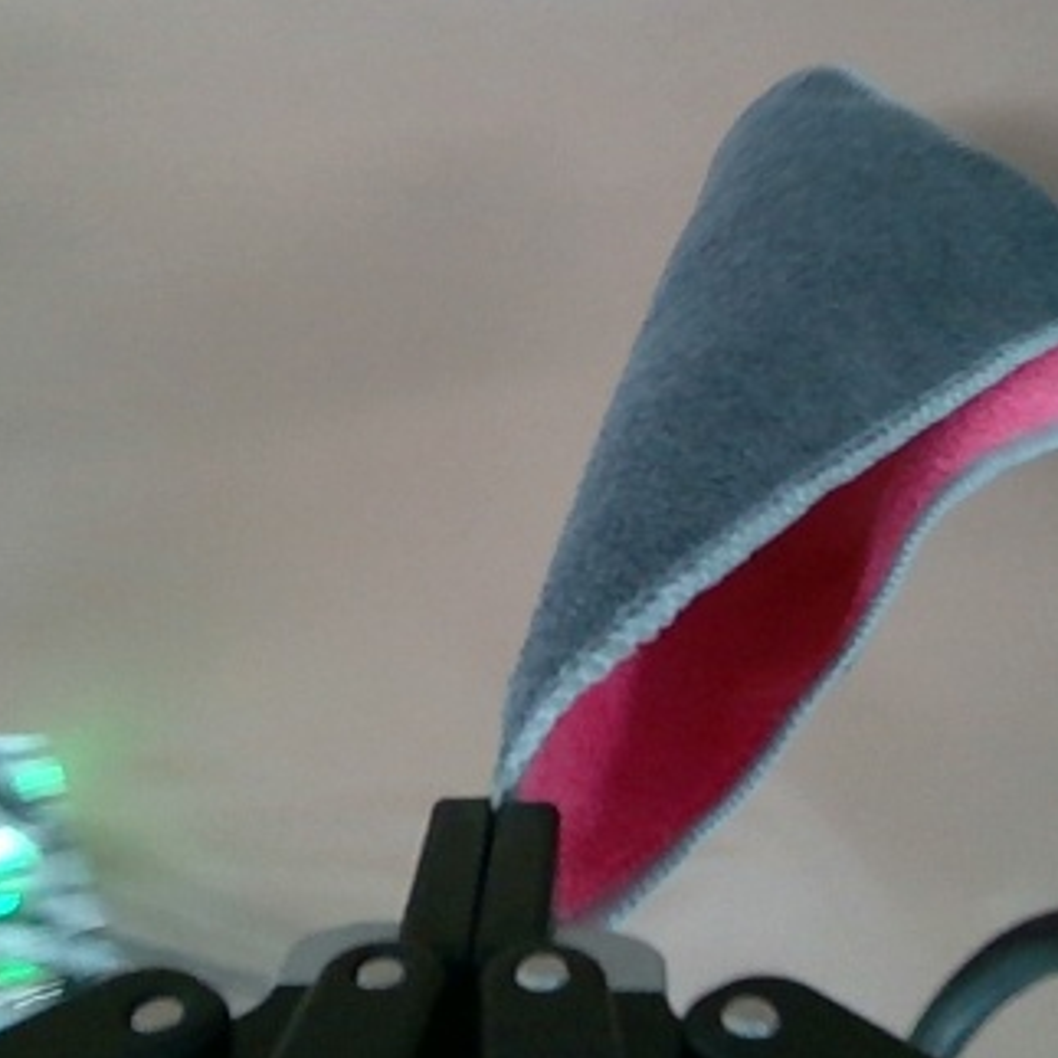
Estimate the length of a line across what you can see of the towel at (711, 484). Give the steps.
Physical size: about 10.1 cm
Opposite edges: (516, 669), (1031, 185)
Size in the image = sqrt((1031 - 516)^2 + (669 - 185)^2) = 707 px
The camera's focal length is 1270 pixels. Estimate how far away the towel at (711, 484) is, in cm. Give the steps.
Distance from the camera = focal length * physical size / size in the image = 1270 * 10.1 / 707 = 18.1 cm
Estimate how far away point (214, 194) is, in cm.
62.3
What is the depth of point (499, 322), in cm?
61.6
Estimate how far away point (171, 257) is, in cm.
64.3
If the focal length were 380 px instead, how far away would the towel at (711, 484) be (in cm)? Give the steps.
Distance from the camera = focal length * physical size / size in the image = 380 * 10.1 / 707 = 5.4 cm
